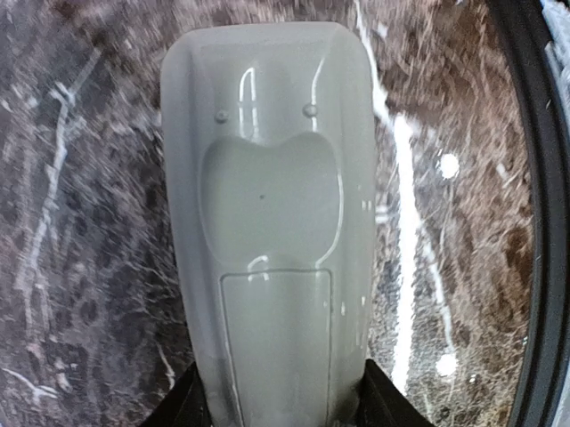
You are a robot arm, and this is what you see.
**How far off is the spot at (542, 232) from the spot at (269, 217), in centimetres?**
Roughly 20.4 centimetres.

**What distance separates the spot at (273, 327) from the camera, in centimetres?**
6.9 centimetres from the camera.

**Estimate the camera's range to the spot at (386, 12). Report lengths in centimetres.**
17.4 centimetres.

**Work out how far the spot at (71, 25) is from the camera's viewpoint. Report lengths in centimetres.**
The depth is 19.1 centimetres.

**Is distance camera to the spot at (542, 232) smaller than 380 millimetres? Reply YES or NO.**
YES.

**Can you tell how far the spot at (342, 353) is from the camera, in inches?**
2.9 inches from the camera.

